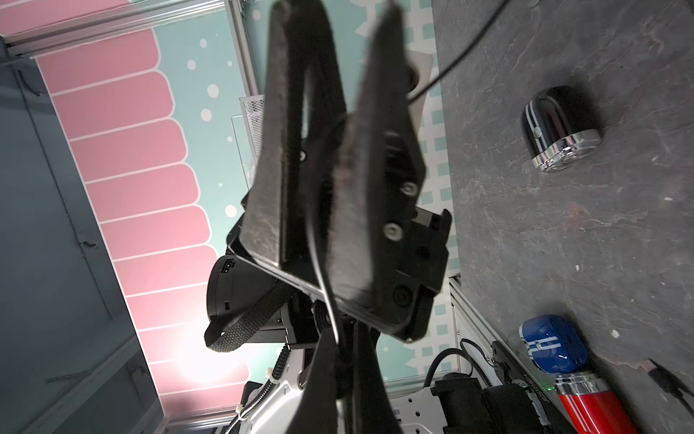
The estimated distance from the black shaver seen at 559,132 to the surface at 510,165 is 12.3 centimeters.
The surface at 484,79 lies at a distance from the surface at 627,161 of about 22.0 centimeters.
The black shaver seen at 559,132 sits 21.9 centimeters from the camera.
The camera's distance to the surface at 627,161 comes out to 19.5 centimeters.
